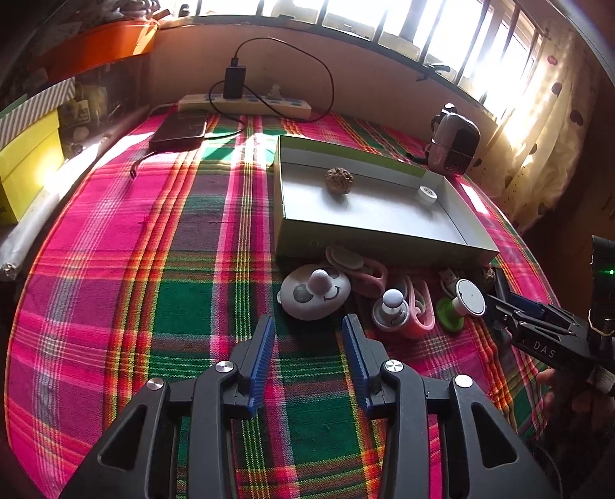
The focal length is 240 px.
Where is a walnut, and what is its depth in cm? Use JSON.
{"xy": [338, 179], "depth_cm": 22.4}
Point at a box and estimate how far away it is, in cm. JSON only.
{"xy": [381, 220], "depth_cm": 22.9}
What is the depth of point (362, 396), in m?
0.071
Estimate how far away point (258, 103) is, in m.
0.357
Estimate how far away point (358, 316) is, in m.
0.154
